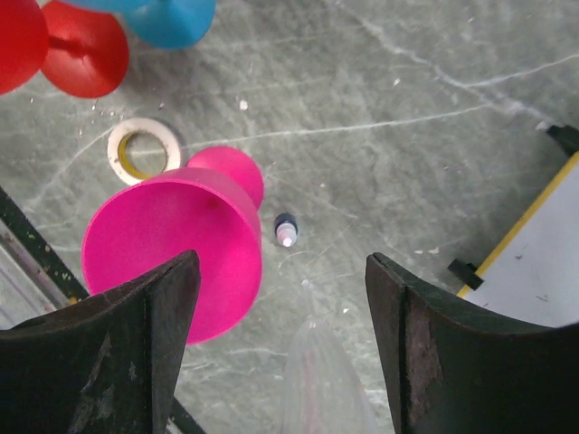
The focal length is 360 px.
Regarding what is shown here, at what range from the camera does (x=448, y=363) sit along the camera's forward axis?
74 millimetres

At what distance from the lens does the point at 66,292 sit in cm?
34.2

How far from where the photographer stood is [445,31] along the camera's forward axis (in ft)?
0.95

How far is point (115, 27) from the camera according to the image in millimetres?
275

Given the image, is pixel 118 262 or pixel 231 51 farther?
pixel 231 51

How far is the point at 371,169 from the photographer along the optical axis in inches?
12.68

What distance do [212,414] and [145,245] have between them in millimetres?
290

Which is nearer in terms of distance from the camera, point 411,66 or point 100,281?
point 100,281

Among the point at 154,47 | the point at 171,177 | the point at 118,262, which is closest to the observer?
the point at 171,177

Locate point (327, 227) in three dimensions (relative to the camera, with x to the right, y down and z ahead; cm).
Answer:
(2.9, 1.2, 33.7)

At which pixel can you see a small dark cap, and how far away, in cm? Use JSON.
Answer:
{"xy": [287, 229], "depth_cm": 29.7}

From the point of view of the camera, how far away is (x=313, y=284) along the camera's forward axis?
35.4 centimetres

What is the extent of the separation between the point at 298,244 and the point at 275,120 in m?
0.12

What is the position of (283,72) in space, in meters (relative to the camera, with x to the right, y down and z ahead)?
(-0.011, -0.117, 0.294)

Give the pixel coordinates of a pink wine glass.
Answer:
[173, 245]

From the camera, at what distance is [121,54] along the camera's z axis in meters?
0.28

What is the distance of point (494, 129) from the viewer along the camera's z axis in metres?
0.32

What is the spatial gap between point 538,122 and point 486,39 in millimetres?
90

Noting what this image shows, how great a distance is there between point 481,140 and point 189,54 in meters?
0.26
